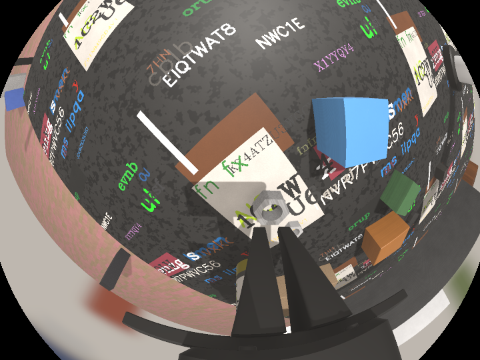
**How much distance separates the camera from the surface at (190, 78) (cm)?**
8.8cm

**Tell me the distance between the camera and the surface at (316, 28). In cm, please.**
6.8cm

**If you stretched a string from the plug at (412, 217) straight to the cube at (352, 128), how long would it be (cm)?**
26.6cm

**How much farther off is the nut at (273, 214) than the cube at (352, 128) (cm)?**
6.5cm

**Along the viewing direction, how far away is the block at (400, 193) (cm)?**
10.6cm

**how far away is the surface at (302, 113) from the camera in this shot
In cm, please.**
10.0cm

